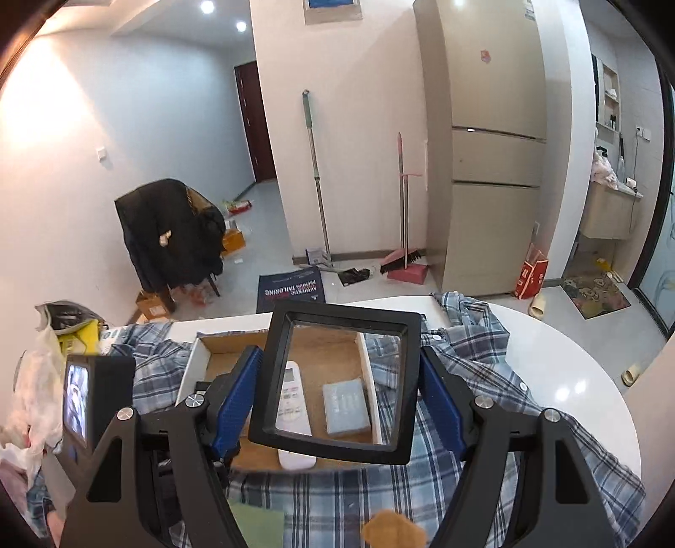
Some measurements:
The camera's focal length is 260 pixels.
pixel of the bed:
Not found
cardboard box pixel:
x=192, y=371
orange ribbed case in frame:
No
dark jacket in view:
Yes
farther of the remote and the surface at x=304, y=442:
The remote
